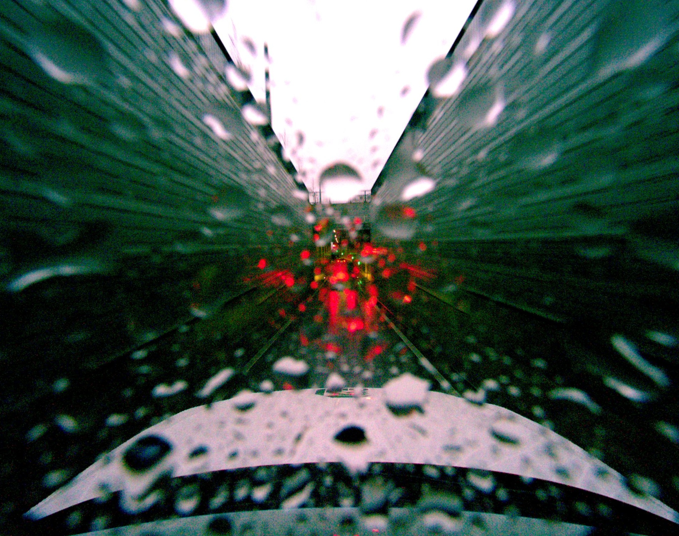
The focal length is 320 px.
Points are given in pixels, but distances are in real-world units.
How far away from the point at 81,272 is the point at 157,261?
117cm

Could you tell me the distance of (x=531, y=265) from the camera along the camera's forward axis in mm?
4420

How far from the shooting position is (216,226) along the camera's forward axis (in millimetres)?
5916

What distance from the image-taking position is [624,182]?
116 inches

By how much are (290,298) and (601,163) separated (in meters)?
11.9

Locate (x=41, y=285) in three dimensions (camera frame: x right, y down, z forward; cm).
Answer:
(-224, 13, 241)

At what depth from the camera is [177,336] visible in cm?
444

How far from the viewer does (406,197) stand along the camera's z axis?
12.3 m

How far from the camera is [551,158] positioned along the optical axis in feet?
12.8

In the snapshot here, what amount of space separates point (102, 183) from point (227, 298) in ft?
11.6

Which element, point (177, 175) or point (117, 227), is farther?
point (177, 175)

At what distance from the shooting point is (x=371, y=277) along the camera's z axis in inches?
1115

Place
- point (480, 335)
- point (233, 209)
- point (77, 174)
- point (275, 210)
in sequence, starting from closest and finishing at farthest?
point (77, 174) < point (480, 335) < point (233, 209) < point (275, 210)

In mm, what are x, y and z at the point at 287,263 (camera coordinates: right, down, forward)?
(-2250, -203, 13908)

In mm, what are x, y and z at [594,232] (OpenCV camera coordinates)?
(2599, -356, 3329)

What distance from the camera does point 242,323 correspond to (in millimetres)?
7254

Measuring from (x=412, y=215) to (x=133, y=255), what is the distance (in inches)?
370

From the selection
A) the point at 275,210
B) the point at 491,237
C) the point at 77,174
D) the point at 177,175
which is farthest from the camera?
the point at 275,210

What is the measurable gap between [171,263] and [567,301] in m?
4.95

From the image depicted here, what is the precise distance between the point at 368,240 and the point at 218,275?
22.5 m

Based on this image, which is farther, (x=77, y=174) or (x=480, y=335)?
(x=480, y=335)

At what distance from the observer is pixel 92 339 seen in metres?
2.89

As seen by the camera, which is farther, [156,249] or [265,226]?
[265,226]
